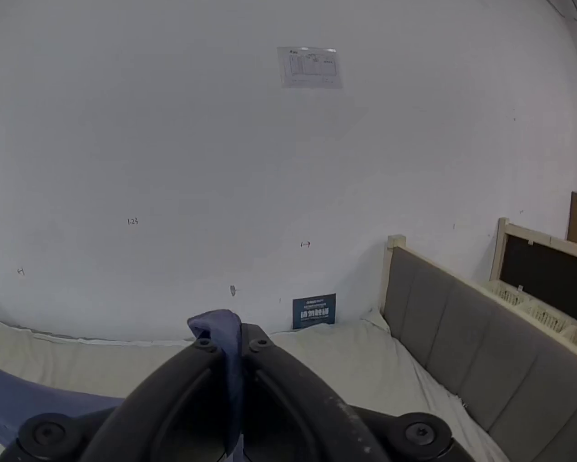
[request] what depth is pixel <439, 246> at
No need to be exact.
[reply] Approx. 1095 mm
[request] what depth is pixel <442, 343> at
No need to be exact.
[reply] Approx. 611 mm
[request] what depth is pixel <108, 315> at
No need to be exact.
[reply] Approx. 836 mm
